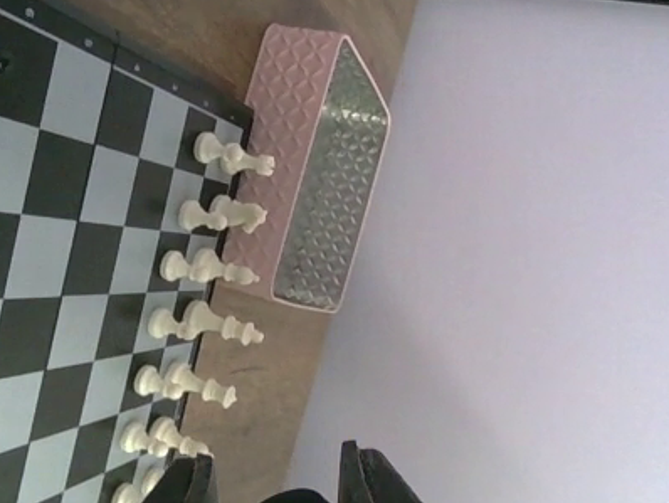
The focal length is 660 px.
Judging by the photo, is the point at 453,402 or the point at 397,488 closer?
the point at 397,488

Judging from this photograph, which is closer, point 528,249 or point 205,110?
point 205,110

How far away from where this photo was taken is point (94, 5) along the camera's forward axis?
0.855ft

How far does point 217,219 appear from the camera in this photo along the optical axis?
35.4cm

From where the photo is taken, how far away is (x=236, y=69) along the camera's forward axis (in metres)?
0.388

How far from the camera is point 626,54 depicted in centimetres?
74.0

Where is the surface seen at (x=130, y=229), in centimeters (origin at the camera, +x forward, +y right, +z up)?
(29.6, -9.4, 1.0)

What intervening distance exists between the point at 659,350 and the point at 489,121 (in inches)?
11.78

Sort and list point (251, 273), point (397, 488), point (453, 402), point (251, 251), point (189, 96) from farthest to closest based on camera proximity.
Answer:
point (453, 402) > point (251, 251) > point (251, 273) > point (189, 96) > point (397, 488)

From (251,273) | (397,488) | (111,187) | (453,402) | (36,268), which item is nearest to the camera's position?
(397,488)

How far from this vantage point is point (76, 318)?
27.3cm

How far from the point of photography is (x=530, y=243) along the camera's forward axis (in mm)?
739

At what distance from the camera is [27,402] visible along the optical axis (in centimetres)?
25.6

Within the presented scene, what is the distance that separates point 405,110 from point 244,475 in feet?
1.476

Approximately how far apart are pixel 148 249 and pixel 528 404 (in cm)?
52.8

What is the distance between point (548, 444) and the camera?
0.711 meters

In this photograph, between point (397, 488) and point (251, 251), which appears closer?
point (397, 488)

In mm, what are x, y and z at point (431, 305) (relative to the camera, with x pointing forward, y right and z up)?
(755, 107, -60)

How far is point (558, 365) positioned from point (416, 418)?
0.162 m

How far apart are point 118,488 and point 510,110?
596 millimetres

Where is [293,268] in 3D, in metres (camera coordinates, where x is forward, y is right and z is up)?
(0.559, -0.036, -0.014)

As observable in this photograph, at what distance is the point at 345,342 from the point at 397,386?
76 mm

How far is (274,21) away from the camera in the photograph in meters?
0.421
